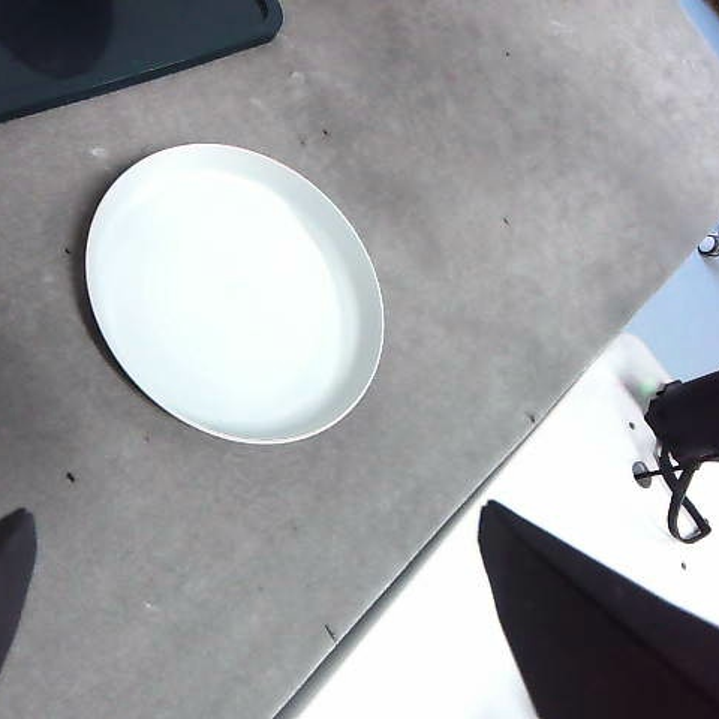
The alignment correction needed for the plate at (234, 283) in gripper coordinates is 17 mm to the left and 29 mm down.
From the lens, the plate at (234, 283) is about 409 mm away.
